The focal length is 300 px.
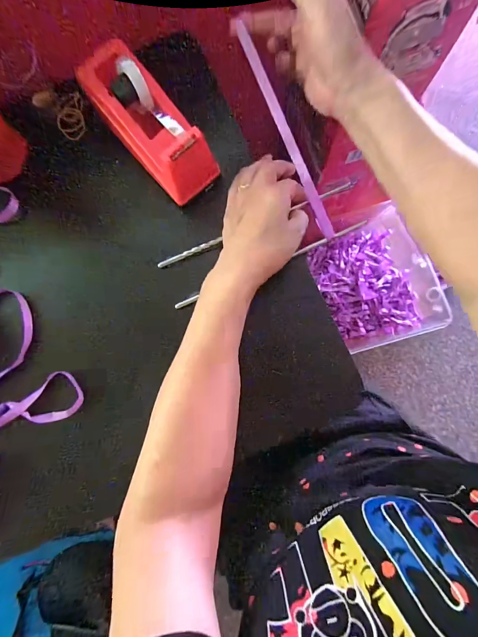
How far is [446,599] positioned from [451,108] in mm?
1767

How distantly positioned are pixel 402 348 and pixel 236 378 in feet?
3.132

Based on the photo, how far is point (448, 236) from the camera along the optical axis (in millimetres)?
273

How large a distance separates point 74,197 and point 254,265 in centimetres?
29.5

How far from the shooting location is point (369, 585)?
21.4cm

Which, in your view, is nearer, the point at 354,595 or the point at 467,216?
the point at 354,595

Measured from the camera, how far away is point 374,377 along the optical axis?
103.9 centimetres

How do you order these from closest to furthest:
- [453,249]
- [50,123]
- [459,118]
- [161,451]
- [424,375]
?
[161,451] < [453,249] < [50,123] < [424,375] < [459,118]

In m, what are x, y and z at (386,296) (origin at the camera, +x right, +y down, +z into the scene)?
(0.358, -0.054, 0.733)

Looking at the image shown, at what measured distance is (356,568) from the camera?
0.740 feet

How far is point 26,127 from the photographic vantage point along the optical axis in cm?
36.1

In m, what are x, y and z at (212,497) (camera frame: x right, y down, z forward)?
(-0.022, 0.149, 0.252)

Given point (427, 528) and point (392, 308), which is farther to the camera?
point (392, 308)

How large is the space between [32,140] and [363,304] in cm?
68.4

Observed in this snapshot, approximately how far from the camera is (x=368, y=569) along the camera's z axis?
8.71 inches

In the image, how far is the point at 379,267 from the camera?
29.59 inches

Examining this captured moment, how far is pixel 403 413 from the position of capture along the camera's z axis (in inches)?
40.89

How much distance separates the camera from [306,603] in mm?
218

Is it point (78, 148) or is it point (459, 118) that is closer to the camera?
point (78, 148)

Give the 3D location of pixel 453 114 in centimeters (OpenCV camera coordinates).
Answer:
(93.4, -89.1, 131.3)

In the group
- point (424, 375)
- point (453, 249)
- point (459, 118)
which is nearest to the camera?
point (453, 249)

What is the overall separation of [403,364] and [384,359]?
0.220ft

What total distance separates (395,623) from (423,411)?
997 mm
